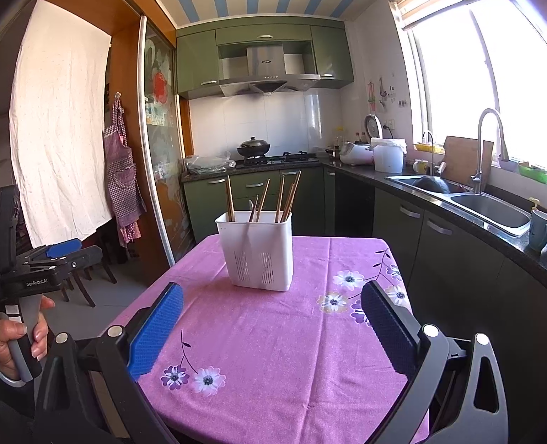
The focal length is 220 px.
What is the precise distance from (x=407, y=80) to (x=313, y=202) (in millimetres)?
1379

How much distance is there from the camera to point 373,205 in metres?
1.117

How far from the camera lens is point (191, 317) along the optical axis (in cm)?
38.0

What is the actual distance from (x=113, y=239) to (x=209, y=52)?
7.152 feet

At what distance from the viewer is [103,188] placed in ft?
3.610

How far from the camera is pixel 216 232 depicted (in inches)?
80.00

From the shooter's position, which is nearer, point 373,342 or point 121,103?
point 373,342

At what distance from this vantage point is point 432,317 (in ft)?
2.096

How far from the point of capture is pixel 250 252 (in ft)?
1.376

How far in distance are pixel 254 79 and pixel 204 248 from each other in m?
1.682

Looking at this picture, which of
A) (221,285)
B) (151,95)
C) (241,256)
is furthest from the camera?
(151,95)

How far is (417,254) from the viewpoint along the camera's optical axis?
75.9cm

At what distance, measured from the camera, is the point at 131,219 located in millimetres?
1247

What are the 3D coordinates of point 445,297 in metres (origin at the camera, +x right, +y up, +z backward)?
(0.624, -0.270, -0.577)

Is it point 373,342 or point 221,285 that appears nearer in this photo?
point 373,342

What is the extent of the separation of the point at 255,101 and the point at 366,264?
220.1 centimetres

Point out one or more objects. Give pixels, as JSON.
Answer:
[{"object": "sliding glass door", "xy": [161, 176]}]

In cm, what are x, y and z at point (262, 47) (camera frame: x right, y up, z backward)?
(-10.2, 173.1, -165.3)
